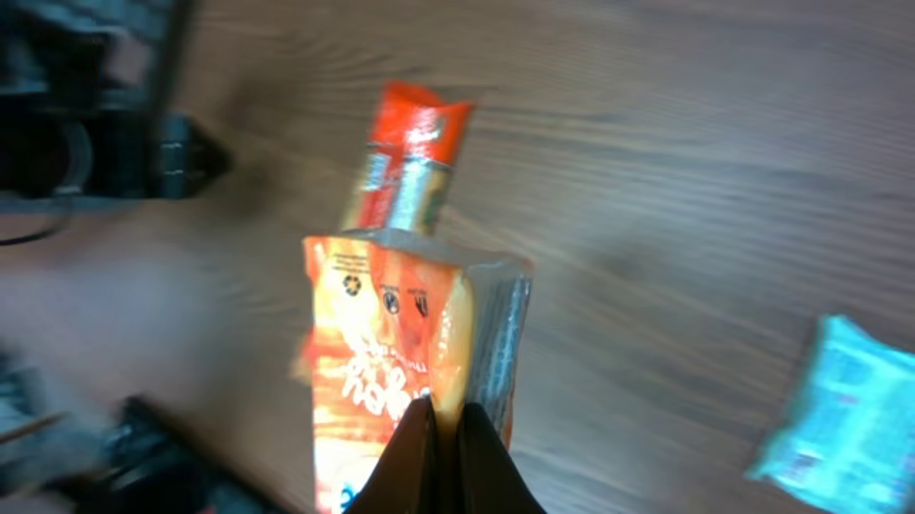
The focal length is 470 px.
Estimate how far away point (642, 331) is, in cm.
37.5
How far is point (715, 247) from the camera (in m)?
0.357
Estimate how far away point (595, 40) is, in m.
0.391
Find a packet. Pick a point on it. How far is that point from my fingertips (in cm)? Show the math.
Where the fingertips would meet: pixel (452, 425), depth ≈ 9.5 cm
Packet: pixel (421, 299), depth ≈ 9.6 cm
Forward = object depth - fingertip depth = 9.6 - 9.5 = 0.1 cm
Right of the fingertips ≈ -0.7 cm
Down from the fingertips ≈ -2.6 cm
Total distance = √(forward² + right² + down²) = √(0.1² + (-0.7)² + (-2.6)²) = 2.7 cm
